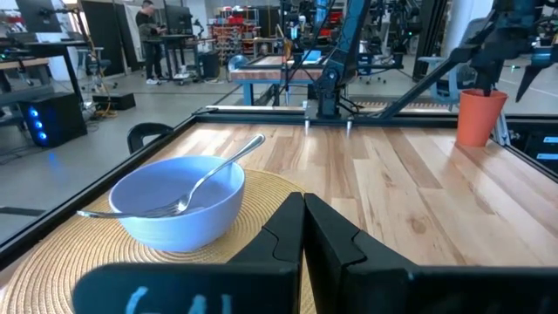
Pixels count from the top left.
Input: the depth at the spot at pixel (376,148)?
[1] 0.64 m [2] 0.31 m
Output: [1] 0.64 m
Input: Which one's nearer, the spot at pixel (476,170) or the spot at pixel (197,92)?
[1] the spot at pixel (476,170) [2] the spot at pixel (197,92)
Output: [1] the spot at pixel (476,170)
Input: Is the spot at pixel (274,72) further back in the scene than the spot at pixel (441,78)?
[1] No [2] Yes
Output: [2] Yes
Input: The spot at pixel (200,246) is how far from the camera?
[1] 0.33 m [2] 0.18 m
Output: [1] 0.33 m
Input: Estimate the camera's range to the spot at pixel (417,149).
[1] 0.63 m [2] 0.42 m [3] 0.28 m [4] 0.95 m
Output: [1] 0.63 m
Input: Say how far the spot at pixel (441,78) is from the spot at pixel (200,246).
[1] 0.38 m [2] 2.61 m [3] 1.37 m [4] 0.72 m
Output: [4] 0.72 m
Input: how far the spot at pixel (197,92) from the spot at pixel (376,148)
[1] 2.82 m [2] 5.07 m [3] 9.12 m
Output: [2] 5.07 m
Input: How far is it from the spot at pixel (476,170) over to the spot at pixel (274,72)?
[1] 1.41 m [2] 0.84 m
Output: [1] 1.41 m
